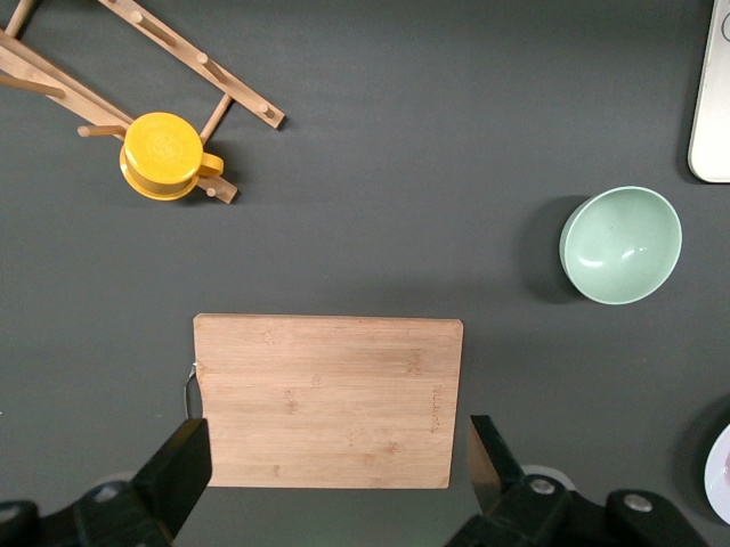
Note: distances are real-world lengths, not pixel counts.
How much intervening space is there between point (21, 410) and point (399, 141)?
588 millimetres

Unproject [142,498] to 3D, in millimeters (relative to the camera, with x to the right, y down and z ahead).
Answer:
(-56, 55, 109)

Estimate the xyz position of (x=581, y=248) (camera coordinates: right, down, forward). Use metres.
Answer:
(0.260, -0.036, 0.537)

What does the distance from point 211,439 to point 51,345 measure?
230 millimetres

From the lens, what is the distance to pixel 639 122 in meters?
0.52

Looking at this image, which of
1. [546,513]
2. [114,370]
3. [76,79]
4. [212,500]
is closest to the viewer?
[546,513]

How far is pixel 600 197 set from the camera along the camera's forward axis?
19.22 inches

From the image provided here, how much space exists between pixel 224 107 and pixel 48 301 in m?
0.32

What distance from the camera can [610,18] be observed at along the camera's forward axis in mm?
492

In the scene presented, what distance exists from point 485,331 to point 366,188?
23.5 centimetres

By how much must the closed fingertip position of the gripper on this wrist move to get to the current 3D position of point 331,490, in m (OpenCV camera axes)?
(-0.041, 0.231, 0.443)

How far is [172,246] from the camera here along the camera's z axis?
52.8 cm

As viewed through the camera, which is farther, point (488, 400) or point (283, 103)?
point (488, 400)

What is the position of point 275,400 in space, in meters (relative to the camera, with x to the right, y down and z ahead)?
(-0.119, 0.157, 0.565)

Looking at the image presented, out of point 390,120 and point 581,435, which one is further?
point 581,435

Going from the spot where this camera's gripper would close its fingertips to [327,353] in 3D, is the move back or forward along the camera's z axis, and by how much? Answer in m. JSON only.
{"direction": "forward", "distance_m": 0.389}

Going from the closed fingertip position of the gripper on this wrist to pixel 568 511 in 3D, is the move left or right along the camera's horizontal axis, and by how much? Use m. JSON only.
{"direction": "right", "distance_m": 0.055}

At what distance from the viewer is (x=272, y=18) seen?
18.83 inches

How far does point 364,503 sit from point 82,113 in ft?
1.91

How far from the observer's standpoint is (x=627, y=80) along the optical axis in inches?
19.96

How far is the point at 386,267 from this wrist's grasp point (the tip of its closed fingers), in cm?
38.8

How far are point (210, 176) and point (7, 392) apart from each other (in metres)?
0.40

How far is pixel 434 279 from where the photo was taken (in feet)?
1.80

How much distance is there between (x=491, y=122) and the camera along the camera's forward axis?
511mm

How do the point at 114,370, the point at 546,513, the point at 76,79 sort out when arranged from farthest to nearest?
the point at 114,370, the point at 76,79, the point at 546,513

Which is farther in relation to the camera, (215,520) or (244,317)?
(215,520)

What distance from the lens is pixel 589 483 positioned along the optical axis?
2.044 feet
